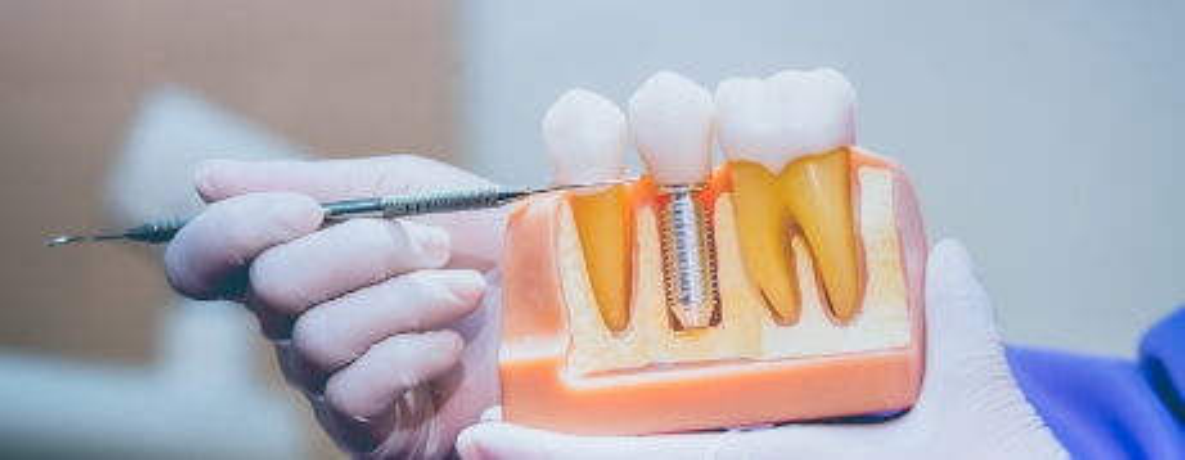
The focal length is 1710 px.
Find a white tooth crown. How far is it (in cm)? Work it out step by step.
Location: (785, 116)
Edges: (721, 124), (854, 106)
Apparent size = √((854 − 721)² + (124 − 106)²) = 134 px
Real size ≈ 3.3 cm
Depth = focal length × real size ÷ apparent size = 1710 × 3.3 ÷ 134 = 42.1 cm
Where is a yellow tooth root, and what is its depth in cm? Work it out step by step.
Location: (826, 222)
Edges: (813, 155), (846, 319)
Apparent size = √((846 − 813)² + (319 − 155)²) = 167 px
Real size ≈ 4.1 cm
Depth = focal length × real size ÷ apparent size = 1710 × 4.1 ÷ 167 = 42.0 cm
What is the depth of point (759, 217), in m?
0.419
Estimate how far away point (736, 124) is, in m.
0.414
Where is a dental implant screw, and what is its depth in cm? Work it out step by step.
Location: (687, 258)
Edges: (679, 186), (695, 327)
Apparent size = √((695 − 679)² + (327 − 186)²) = 142 px
Real size ≈ 3.4 cm
Depth = focal length × real size ÷ apparent size = 1710 × 3.4 ÷ 142 = 40.9 cm
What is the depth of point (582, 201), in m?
0.428
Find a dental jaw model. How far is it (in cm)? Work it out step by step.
Location: (715, 265)
Edges: (505, 307), (916, 224)
Apparent size = √((916 − 505)² + (307 − 224)²) = 419 px
Real size ≈ 10.2 cm
Depth = focal length × real size ÷ apparent size = 1710 × 10.2 ÷ 419 = 41.6 cm
